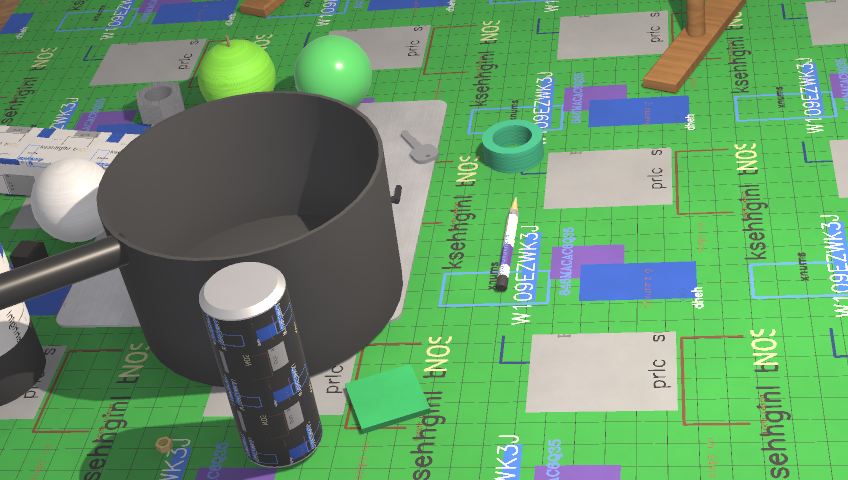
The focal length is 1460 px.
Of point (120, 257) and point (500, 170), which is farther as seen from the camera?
point (500, 170)

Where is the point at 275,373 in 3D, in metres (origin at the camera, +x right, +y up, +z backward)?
(-0.090, -0.081, -0.885)

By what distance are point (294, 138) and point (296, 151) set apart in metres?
0.012

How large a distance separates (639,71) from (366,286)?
1.266 ft

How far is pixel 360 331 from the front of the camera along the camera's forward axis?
1.005m

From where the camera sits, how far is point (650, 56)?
1.269 meters

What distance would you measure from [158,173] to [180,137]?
3.1 cm

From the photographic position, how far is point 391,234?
3.344ft

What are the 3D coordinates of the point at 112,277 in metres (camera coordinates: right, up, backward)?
(-0.239, -0.029, -1.118)

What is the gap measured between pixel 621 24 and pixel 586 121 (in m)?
0.158

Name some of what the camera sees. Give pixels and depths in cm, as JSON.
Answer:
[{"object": "tile", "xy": [387, 398], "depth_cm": 96.7}, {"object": "pot", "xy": [242, 205], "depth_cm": 113.4}]

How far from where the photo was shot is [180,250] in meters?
1.118

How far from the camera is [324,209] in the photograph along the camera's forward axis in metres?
1.132

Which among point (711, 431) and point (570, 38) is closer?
point (711, 431)

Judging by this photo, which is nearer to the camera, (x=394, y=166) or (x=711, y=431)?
(x=711, y=431)

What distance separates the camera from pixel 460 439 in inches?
36.78

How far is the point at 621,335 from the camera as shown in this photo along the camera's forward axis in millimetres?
991

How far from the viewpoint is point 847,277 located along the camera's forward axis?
1006 mm
